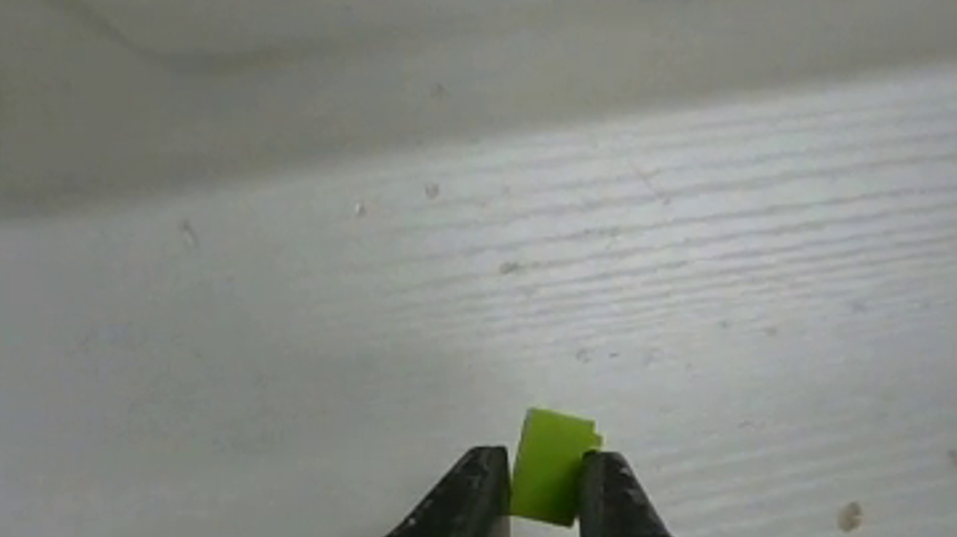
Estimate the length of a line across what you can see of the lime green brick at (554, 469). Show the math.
Real span ≈ 1.5 cm
Endpoints: (543, 519), (567, 416)
Apparent span = √((567 − 543)² + (519 − 416)²) = 106 px
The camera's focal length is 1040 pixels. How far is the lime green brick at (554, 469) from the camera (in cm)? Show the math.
Depth = focal length × real span ÷ apparent span = 1040 × 1.5 ÷ 106 = 14.7 cm
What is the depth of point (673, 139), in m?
0.200
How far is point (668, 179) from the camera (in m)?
0.198
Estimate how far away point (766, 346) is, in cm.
19.7
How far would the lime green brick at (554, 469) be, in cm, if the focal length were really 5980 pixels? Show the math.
Depth = focal length × real span ÷ apparent span = 5980 × 1.5 ÷ 106 = 84.6 cm
